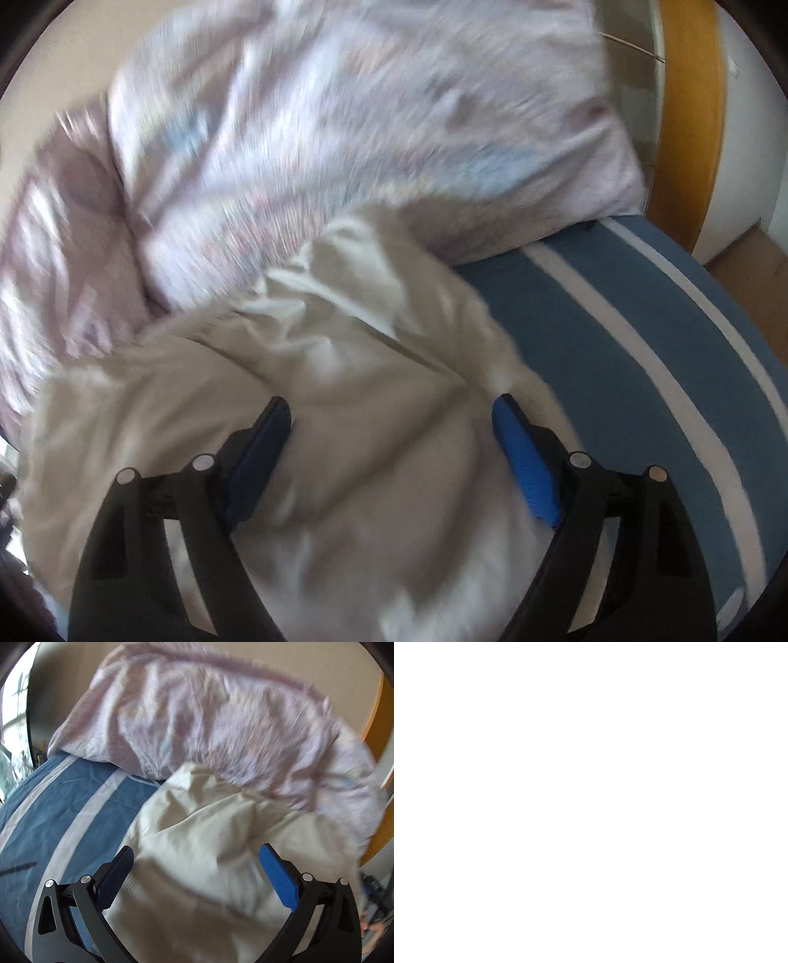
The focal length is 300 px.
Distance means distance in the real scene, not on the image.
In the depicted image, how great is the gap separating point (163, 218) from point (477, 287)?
255 mm

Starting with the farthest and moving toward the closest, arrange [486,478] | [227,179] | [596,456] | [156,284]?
[156,284] → [227,179] → [596,456] → [486,478]

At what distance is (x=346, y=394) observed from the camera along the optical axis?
0.364 ft

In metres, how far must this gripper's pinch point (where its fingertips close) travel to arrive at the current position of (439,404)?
0.026

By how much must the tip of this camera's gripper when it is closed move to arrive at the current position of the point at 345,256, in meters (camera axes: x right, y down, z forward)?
(-0.023, -0.068, 0.012)

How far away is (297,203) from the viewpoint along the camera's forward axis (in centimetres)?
17.6

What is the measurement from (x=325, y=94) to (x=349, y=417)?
18.1 cm

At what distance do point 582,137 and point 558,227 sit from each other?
9.3cm

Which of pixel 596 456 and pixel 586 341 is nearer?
pixel 596 456

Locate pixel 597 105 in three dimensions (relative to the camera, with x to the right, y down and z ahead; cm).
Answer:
(19.4, -20.5, 17.7)

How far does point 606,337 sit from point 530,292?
67 millimetres

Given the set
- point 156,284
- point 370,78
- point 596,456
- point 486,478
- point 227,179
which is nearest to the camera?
point 486,478

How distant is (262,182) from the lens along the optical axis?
16.6cm

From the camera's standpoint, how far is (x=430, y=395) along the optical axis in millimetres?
111

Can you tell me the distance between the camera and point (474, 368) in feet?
0.414

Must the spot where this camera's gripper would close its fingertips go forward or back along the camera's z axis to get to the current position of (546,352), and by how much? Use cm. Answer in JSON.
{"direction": "forward", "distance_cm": 4.3}

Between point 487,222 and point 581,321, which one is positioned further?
point 487,222

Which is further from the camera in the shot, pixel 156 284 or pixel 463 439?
pixel 156 284

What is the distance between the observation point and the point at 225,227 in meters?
0.177

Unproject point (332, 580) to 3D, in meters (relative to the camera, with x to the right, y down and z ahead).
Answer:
(-0.018, 0.080, 0.067)

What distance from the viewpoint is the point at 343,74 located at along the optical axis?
0.140 meters

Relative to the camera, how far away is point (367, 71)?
0.140 metres

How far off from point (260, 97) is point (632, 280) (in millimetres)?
319

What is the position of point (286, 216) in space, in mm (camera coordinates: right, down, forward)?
(-68, -69, 180)

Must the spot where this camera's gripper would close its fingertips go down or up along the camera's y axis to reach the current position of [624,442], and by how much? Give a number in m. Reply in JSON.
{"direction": "down", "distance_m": 0.029}

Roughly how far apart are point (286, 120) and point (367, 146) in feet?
0.183

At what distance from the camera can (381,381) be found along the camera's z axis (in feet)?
0.371
